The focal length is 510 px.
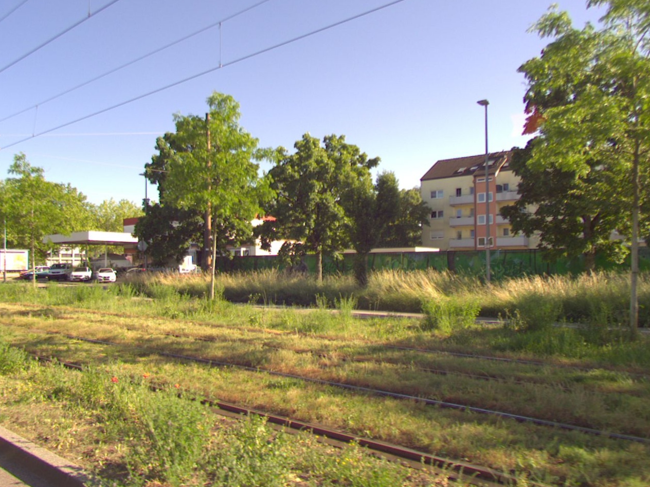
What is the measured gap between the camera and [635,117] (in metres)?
8.96

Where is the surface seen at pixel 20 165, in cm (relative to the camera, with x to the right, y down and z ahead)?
(-1335, -334, 2138)

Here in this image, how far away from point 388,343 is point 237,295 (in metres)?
14.7

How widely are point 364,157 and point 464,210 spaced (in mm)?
40094

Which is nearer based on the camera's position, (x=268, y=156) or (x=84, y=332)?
(x=84, y=332)

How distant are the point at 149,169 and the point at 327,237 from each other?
1475 cm

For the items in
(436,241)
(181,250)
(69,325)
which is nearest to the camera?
(69,325)

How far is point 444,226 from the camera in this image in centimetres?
7178

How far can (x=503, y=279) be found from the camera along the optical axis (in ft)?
93.2

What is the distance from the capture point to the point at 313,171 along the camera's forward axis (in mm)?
28991

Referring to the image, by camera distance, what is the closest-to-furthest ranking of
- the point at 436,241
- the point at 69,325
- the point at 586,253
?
the point at 69,325 < the point at 586,253 < the point at 436,241

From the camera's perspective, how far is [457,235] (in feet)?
232

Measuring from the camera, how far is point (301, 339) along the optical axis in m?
10.7

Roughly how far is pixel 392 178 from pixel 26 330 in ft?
49.0

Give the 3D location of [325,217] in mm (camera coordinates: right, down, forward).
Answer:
(-4, -1588, 31954)

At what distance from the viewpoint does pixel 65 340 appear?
409 inches

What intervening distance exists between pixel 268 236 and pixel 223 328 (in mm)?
17558

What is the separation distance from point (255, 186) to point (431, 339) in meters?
6.68

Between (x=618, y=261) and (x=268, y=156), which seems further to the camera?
(x=618, y=261)

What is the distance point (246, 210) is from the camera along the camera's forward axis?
568 inches

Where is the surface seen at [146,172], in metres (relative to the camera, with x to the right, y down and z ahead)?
(-12.84, -4.95, 35.82)

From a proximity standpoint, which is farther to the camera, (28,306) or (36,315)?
(28,306)

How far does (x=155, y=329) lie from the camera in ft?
39.4
